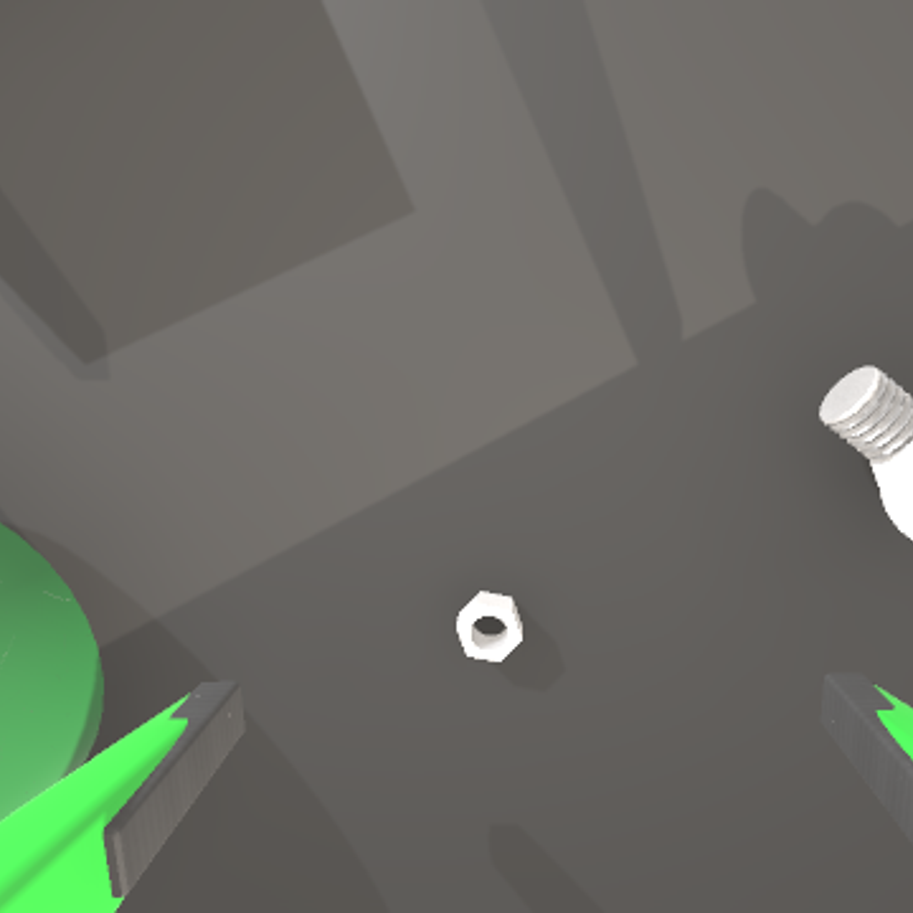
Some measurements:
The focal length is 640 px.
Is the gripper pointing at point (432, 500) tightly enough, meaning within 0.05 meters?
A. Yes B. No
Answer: A. Yes
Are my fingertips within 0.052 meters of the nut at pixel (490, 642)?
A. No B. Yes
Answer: B. Yes
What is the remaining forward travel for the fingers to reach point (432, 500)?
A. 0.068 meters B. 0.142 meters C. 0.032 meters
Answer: C. 0.032 meters
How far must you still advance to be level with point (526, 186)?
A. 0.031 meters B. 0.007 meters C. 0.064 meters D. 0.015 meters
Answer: A. 0.031 meters
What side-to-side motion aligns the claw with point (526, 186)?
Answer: 0.001 meters left
